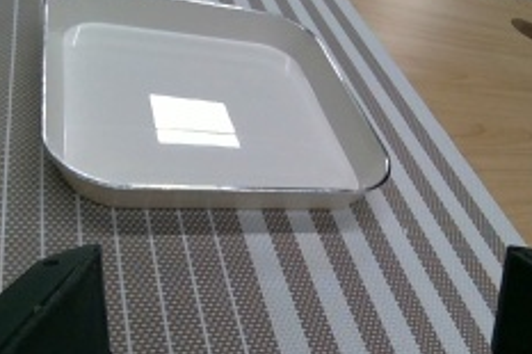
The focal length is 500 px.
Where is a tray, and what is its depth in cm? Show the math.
Pixel: (202, 113)
Edge pixels: (44, 97), (352, 97)
Apparent size = 352 − 44 = 308 px
Real size ≈ 15.1 cm
Distance from the camera = focal length × real size ÷ apparent size = 500 × 15.1 ÷ 308 = 24.5 cm
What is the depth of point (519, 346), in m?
0.09
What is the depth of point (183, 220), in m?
0.20
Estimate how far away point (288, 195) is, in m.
0.20
